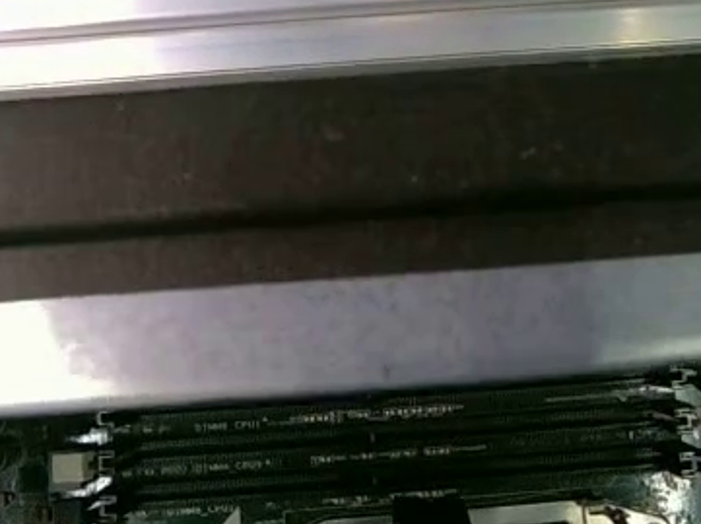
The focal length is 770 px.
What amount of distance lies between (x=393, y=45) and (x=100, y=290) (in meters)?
0.188

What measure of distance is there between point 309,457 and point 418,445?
27mm

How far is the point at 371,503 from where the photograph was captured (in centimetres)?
19.0

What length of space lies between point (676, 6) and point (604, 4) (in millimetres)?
22

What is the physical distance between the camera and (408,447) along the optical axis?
0.190 m

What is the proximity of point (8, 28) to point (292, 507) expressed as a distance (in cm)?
16.0

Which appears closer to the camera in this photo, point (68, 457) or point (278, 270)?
point (278, 270)

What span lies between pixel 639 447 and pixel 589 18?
0.405 feet

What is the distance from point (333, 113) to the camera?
47 millimetres

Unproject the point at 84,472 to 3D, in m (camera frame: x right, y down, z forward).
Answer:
(-0.059, 0.047, 0.177)

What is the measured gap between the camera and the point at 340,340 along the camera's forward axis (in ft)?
0.147

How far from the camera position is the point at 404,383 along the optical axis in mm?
45

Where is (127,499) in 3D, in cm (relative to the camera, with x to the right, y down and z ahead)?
(-5.3, 5.7, 18.9)

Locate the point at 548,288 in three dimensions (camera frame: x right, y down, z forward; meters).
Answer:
(0.012, 0.002, 0.045)

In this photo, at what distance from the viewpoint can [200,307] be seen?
46mm

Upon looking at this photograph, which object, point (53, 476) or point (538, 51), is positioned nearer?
point (53, 476)

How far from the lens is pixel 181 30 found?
0.226 meters

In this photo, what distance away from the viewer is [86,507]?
0.179m

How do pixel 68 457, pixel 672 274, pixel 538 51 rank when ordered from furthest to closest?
pixel 538 51, pixel 68 457, pixel 672 274

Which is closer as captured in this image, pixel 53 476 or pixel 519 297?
pixel 519 297

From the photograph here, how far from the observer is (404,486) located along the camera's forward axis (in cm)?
19.0

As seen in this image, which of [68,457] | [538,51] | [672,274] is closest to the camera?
[672,274]
